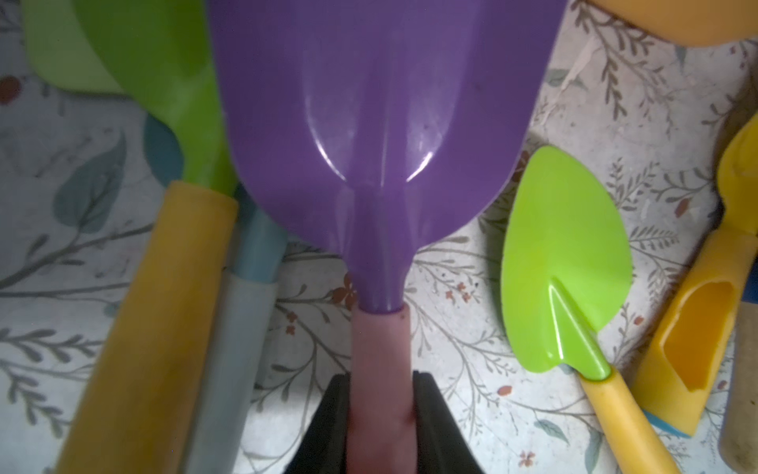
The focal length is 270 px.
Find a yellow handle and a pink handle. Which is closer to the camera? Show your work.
Yellow handle: at (640, 453), depth ≈ 12.9 cm
Pink handle: at (383, 450), depth ≈ 7.2 cm
Depths: 7.2 < 12.9
Closer to the camera: pink handle
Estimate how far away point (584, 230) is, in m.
0.11
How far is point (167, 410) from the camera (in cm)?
6.5
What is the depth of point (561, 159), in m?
0.10
